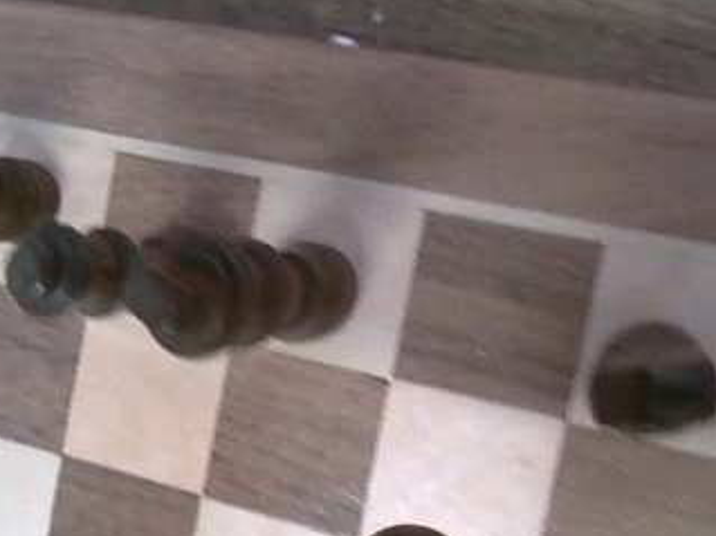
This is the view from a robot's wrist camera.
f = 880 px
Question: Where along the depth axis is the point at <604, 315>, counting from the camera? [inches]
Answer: 5.6 in

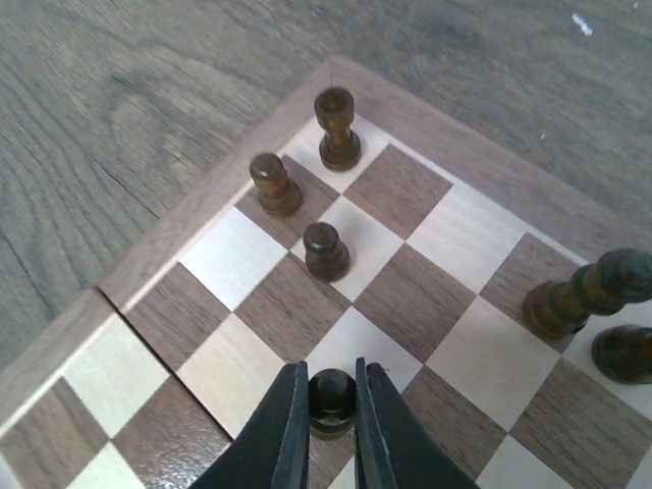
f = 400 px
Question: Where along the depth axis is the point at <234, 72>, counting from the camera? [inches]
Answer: 8.5 in

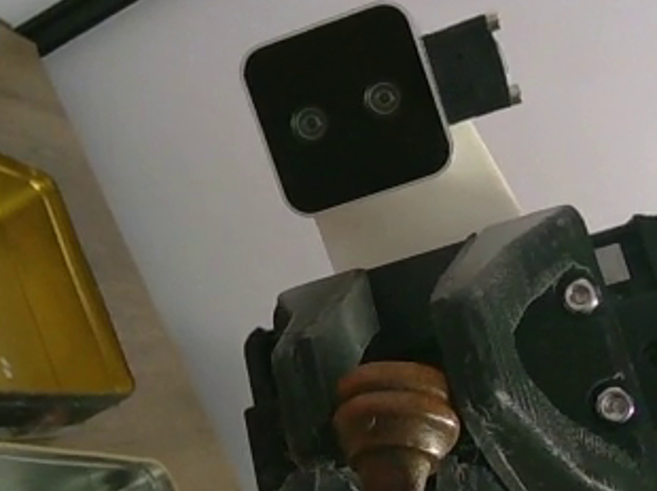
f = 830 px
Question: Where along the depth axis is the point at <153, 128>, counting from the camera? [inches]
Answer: 34.0 in

